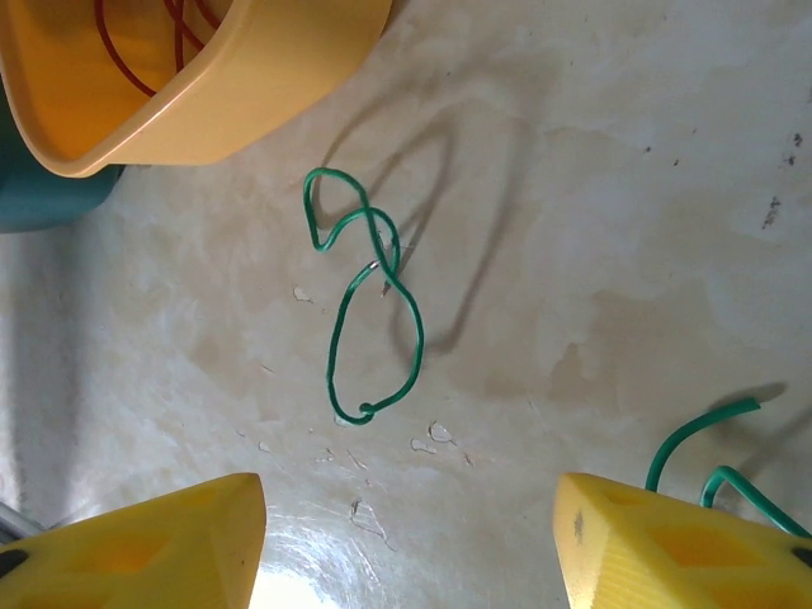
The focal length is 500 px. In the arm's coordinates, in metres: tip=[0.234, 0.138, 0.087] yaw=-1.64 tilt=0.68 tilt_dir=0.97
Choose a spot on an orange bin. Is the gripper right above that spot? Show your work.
Orange bin: pixel (277, 53)
Spot straight below the gripper: (549, 396)
Offset right in the image ~ -0.063 m
Offset up in the image ~ 0.100 m
Image right, in the arm's axes = (cos(yaw), sin(yaw)) = (cos(-1.64), sin(-1.64)) = (-0.069, -0.998)
Image up, in the arm's axes = (-sin(yaw), cos(yaw)) = (0.998, -0.069)
Move = offset right * image right + offset up * image up = -0.063 * (-0.069, -0.998) + 0.100 * (0.998, -0.069) = (0.104, 0.056) m
New position = tip + move = (0.234, 0.138) + (0.104, 0.056) = (0.338, 0.194) m
Distance to move = sqrt(0.104**2 + 0.056**2) = 0.118 m
Lined up (within 0.02 m)? 0.118 >= 0.02, so no
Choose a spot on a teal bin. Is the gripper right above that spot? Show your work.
Teal bin: pixel (41, 199)
Spot straight below the gripper: (549, 396)
Offset right in the image ~ -0.244 m
Offset up in the image ~ 0.070 m
Image right, in the arm's axes = (cos(yaw), sin(yaw)) = (cos(-1.64), sin(-1.64)) = (-0.069, -0.998)
Image up, in the arm's axes = (-sin(yaw), cos(yaw)) = (0.998, -0.069)
Move = offset right * image right + offset up * image up = -0.244 * (-0.069, -0.998) + 0.070 * (0.998, -0.069) = (0.087, 0.239) m
New position = tip + move = (0.234, 0.138) + (0.087, 0.239) = (0.321, 0.377) m
Distance to move = sqrt(0.087**2 + 0.239**2) = 0.254 m
Lined up (within 0.02 m)? 0.254 >= 0.02, so no
